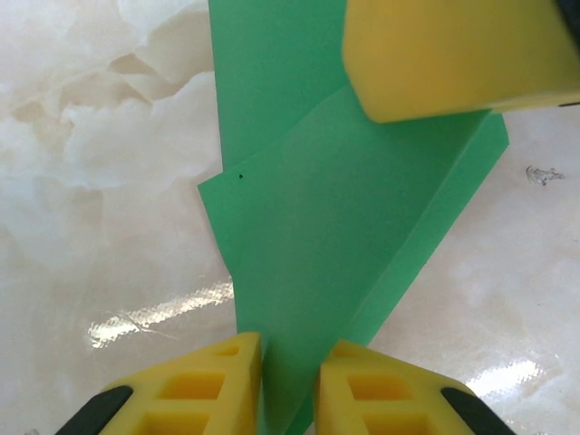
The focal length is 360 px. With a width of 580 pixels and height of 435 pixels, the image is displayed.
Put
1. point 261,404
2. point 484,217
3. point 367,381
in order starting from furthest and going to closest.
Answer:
point 484,217 → point 261,404 → point 367,381

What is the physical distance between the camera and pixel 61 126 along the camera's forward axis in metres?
0.117

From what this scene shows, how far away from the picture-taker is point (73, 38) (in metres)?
0.121

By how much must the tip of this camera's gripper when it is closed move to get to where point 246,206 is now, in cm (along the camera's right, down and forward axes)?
(-1.2, -3.9, 1.4)

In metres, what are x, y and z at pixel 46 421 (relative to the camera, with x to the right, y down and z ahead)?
(-0.071, 0.060, 0.106)

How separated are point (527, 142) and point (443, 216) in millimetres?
39

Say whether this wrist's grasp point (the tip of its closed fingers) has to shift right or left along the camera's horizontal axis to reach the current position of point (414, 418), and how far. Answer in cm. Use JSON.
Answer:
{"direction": "right", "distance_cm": 2.1}

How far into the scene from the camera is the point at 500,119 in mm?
117

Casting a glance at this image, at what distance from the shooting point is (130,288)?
0.111 metres

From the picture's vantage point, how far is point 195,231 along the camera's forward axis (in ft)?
0.371

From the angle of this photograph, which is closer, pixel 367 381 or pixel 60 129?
pixel 367 381

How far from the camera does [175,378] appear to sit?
0.070 meters

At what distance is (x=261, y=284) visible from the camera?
0.331 ft

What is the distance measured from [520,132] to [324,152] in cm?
7.6

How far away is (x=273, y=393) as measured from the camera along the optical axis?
0.092 meters

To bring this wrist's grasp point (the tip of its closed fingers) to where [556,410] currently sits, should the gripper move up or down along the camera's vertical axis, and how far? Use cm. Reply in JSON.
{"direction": "down", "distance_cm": 2.3}

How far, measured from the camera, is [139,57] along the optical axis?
120mm

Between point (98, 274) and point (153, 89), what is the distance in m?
0.063

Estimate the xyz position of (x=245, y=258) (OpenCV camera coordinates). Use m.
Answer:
(-0.012, 0.011, 0.107)

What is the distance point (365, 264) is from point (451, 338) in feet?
0.168

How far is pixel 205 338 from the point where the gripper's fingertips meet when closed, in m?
0.029

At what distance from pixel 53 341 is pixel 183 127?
0.257 feet

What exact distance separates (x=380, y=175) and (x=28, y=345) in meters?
0.115

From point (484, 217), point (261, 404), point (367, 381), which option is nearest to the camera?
point (367, 381)

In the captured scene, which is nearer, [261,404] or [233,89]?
[261,404]

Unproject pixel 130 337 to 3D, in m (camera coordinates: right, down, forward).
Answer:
(-0.047, 0.036, 0.109)

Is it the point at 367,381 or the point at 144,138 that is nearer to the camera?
the point at 367,381
